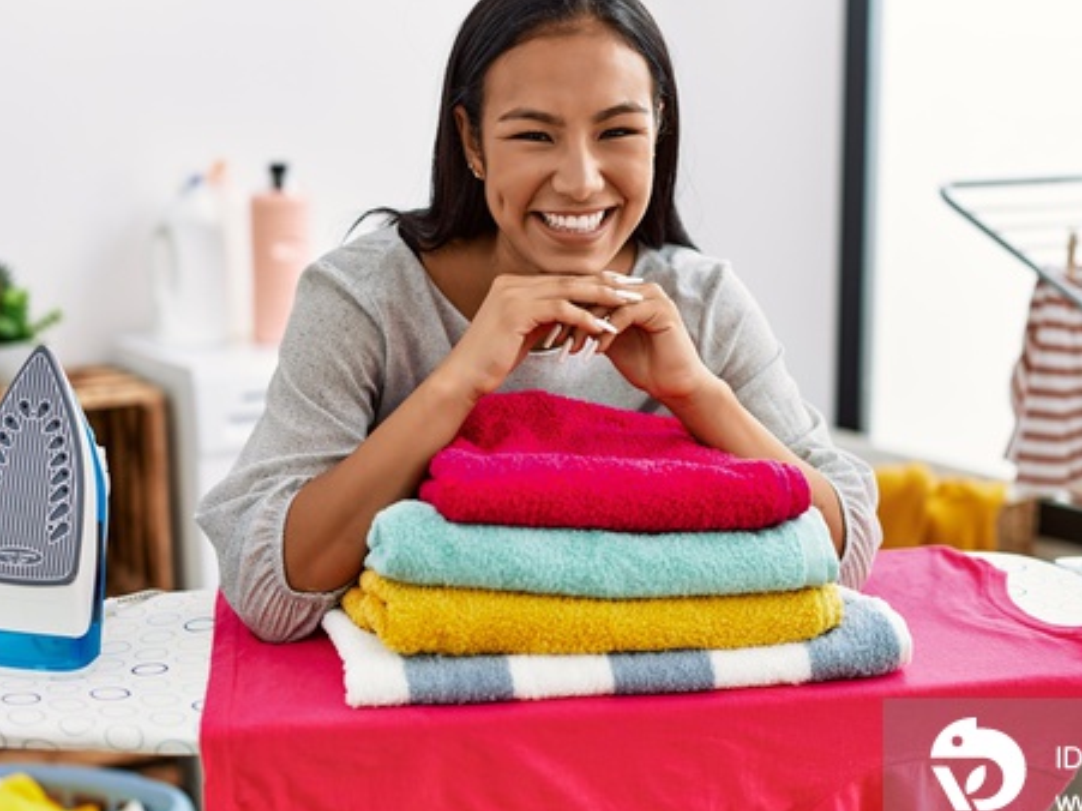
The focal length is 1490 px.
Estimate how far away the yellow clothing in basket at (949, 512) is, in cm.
269.7
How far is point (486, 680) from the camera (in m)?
0.993
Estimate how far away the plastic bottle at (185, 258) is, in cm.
268.6
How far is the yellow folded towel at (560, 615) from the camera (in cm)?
99.4
